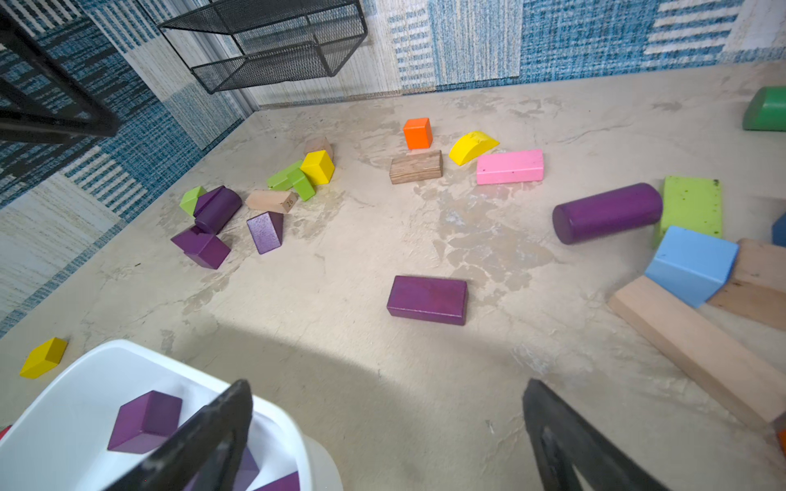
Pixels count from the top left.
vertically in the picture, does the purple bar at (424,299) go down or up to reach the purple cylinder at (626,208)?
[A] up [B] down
A
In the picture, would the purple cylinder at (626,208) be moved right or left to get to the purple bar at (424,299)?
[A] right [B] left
B
